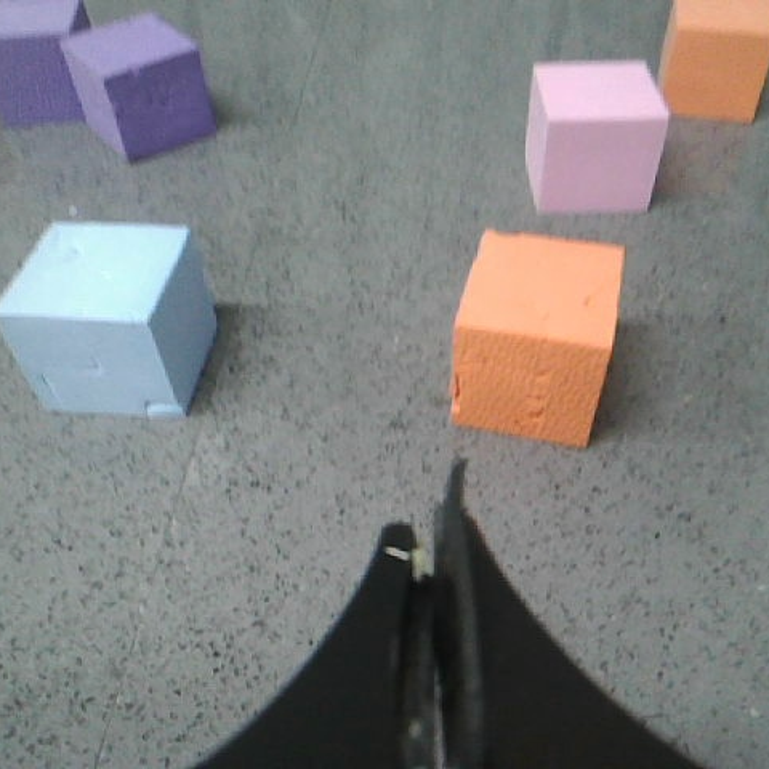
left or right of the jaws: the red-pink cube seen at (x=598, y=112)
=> right
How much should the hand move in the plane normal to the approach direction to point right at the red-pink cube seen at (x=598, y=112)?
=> right by 8.7 centimeters; up by 5.0 centimeters
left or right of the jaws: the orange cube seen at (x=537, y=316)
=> right
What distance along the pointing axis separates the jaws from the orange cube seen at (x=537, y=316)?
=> 18.8 centimeters
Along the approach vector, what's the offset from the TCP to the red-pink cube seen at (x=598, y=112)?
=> 32.5 centimeters
